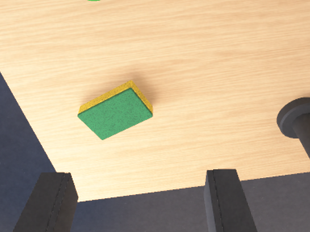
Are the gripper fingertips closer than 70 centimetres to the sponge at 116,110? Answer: Yes
